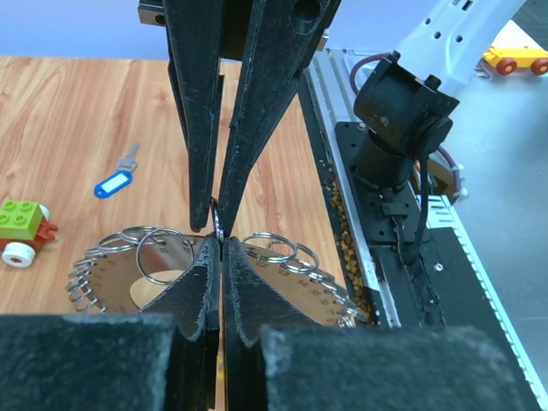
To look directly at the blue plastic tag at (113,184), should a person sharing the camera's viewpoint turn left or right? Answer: left
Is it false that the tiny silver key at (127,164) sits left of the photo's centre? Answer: no
